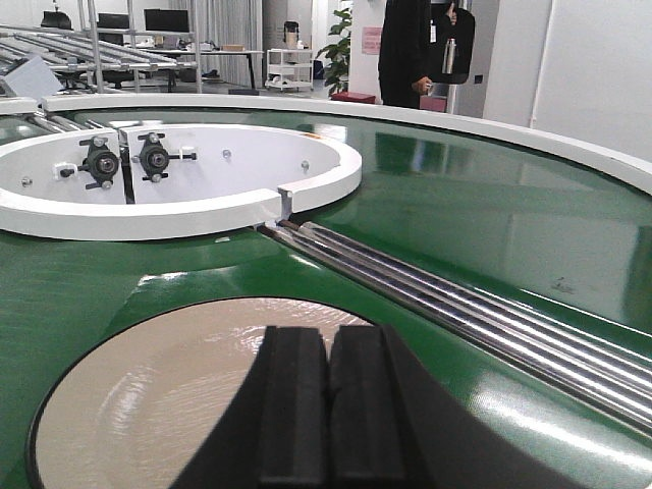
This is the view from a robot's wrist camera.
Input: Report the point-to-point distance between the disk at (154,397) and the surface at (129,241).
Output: 31.5 cm
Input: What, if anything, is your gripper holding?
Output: Your gripper doesn't appear to be holding anything; its dark jaws are in front of the beige disk.
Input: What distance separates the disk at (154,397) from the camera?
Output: 31.9 cm
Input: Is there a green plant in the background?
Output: Yes, there is a leafy green plant in the background.
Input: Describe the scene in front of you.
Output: You are over a glossy green surface with a flat, round, beige disk with a dark rim on it, and parallel metal rails run off to the right. Behind the disk is a curved white structure with two dark knob-like fittings. In the background are a person in dark clothing, desks, a white cart and a plant in a bright room.
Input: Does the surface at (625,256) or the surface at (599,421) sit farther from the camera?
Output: The surface at (625,256)
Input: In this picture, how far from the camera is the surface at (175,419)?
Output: 30.9 cm
